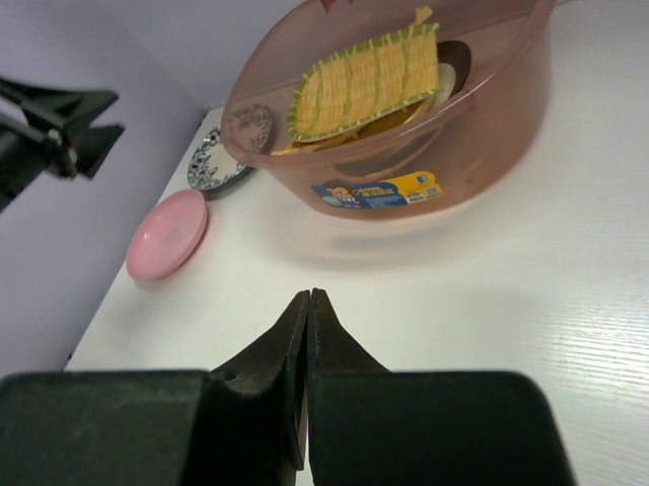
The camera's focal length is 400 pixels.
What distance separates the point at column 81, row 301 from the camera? As far as I can tell, the point at column 81, row 301 is 0.809 m from the camera.
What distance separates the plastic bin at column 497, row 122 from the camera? As far as I can tell, the plastic bin at column 497, row 122 is 0.369 m from the camera.
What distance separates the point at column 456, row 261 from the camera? As far as I can tell, the point at column 456, row 261 is 0.424 m from the camera.
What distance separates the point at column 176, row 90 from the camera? As far as I can tell, the point at column 176, row 90 is 0.981 m from the camera.
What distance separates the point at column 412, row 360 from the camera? As far as I can tell, the point at column 412, row 360 is 0.394 m from the camera.
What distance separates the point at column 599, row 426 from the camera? As far as I can tell, the point at column 599, row 426 is 0.294 m from the camera.
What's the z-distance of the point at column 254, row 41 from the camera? The z-distance from the camera to the point at column 254, row 41 is 0.795 m.
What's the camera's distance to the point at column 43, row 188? Looking through the camera, the point at column 43, row 188 is about 0.752 m away.
